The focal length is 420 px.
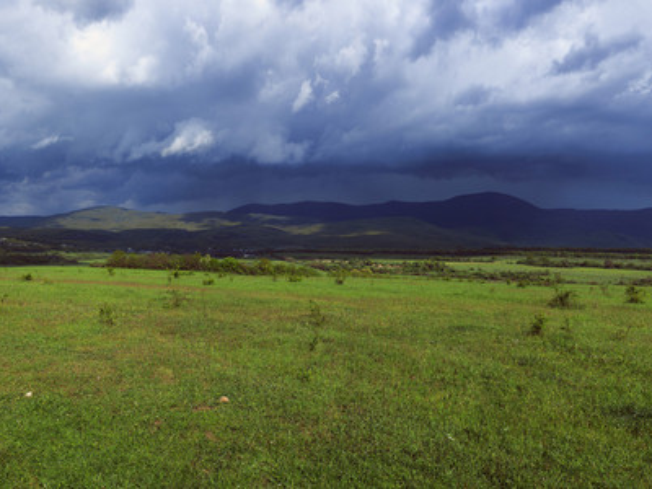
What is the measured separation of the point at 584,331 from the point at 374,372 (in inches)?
504

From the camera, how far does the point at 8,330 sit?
19.6 metres

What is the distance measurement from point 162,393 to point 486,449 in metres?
8.37

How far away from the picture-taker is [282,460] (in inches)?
327

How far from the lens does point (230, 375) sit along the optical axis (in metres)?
13.3

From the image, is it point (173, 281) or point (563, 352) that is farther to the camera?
point (173, 281)

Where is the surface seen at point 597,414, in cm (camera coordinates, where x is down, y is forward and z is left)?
(422, 1008, -670)

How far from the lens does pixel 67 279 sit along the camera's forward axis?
46.6m

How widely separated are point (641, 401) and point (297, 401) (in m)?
9.04

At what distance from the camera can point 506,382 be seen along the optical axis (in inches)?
495

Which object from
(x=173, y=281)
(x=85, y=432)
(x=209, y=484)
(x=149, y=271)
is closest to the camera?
(x=209, y=484)

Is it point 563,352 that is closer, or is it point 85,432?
point 85,432

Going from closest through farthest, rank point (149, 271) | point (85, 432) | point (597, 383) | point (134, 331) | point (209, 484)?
point (209, 484) < point (85, 432) < point (597, 383) < point (134, 331) < point (149, 271)

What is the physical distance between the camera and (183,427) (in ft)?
32.1

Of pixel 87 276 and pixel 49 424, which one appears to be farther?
pixel 87 276

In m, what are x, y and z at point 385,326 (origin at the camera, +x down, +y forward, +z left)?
(4.21, 21.34, -3.05)

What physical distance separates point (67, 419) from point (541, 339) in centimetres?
1741

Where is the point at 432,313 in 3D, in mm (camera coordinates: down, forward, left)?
(4344, 25947, -6663)

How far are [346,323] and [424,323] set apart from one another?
4154 mm

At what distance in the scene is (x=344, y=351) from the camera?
16538 millimetres

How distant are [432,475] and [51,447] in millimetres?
7544

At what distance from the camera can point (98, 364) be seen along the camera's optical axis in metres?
14.6

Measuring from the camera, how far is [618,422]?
31.4 feet
